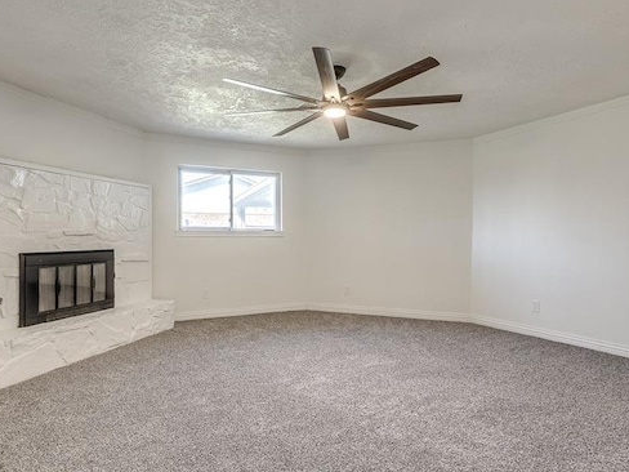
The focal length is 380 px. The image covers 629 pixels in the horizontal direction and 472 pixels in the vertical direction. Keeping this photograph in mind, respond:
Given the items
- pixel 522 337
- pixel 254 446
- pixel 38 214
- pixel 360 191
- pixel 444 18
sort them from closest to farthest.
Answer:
pixel 254 446
pixel 444 18
pixel 38 214
pixel 522 337
pixel 360 191

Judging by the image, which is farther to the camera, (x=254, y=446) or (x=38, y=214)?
(x=38, y=214)

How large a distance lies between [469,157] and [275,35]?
3.57 m

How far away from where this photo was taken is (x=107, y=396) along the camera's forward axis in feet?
8.30

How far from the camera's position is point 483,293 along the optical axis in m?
5.00

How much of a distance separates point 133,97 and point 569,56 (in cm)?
351

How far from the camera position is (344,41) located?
252 centimetres

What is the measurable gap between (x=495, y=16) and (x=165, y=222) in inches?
158

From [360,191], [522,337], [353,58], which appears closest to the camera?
[353,58]

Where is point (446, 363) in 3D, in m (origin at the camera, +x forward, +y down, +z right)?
(3.43, 1.12, 1.16)

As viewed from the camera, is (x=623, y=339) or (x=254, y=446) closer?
(x=254, y=446)

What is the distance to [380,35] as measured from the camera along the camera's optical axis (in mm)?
2463

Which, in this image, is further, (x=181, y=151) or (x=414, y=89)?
(x=181, y=151)

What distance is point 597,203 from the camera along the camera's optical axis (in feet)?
13.0

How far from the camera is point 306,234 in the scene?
19.0 feet

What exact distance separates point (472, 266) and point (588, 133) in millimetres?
1927

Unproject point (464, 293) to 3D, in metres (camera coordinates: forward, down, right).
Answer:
(5.18, 0.77, 1.97)

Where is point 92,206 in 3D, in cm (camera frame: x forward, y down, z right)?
(383, -30, -230)

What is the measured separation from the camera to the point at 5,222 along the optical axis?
3031mm

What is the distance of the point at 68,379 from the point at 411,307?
4120 mm

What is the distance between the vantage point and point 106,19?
2233mm

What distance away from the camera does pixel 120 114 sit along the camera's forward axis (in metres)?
3.95

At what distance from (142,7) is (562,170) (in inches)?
165
